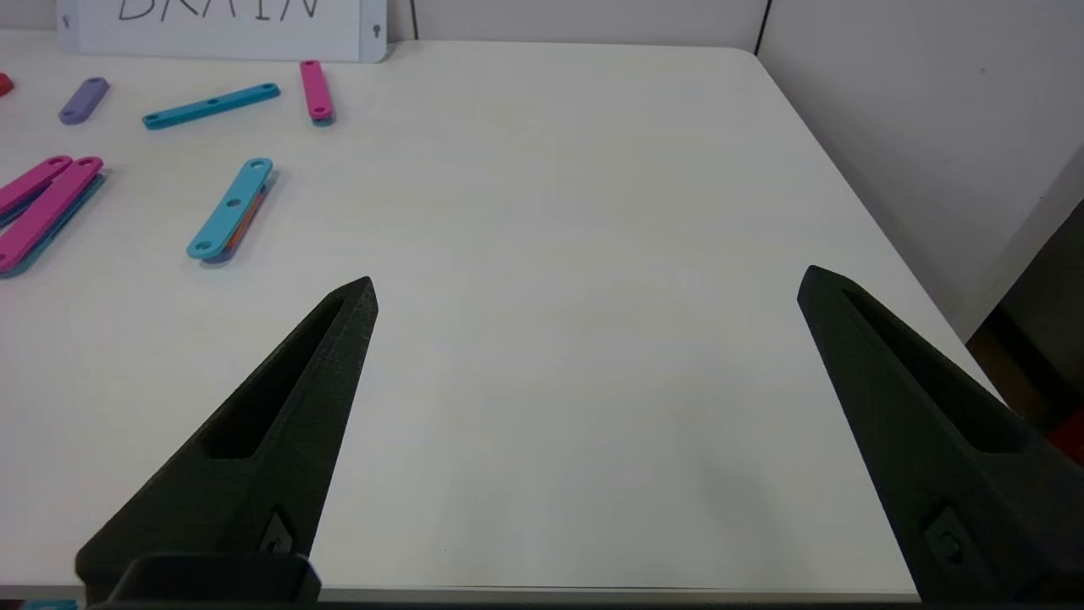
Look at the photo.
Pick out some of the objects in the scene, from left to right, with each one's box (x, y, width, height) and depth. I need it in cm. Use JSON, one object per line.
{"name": "pink plastic strip", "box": [0, 158, 103, 115], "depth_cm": 34.2}
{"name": "pink plastic strip", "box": [0, 156, 72, 61], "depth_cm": 37.5}
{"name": "purple plastic strip", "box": [59, 77, 51, 48], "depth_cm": 50.2}
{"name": "blue plastic strip", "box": [142, 83, 138, 47], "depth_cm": 46.8}
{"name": "blue plastic strip", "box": [186, 158, 87, 102], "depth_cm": 34.0}
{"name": "pink plastic strip", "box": [300, 60, 34, 61], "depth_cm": 47.9}

